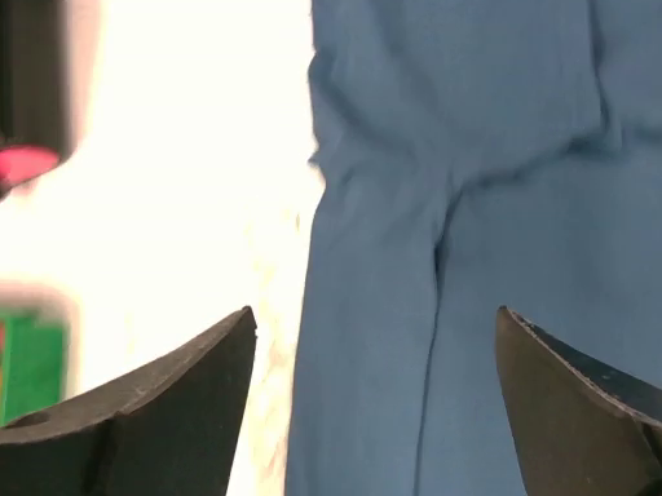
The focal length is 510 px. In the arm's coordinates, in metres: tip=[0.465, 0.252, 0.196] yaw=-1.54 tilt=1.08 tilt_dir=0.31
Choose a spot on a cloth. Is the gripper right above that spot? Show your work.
Cloth: at (507, 89)
Where the gripper would land: (509, 323)
Offset right in the picture ≈ 0.006 m
Offset up in the picture ≈ 0.146 m
Picture right, in the arm's axes = (cos(yaw), sin(yaw)) = (cos(-1.54), sin(-1.54)) = (0.031, -1.000)
Picture up, in the arm's axes = (-sin(yaw), cos(yaw)) = (1.000, 0.031)
Move = offset right × picture right + offset up × picture up = 0.006 × (0.031, -1.000) + 0.146 × (1.000, 0.031) = (0.146, -0.001) m
New position = tip + move = (0.465, 0.252) + (0.146, -0.001) = (0.611, 0.251) m
Length of the move = √(0.146² + (-0.001)²) = 0.146 m
Lined up (within 0.02 m)? 0.146 ≥ 0.02, so no
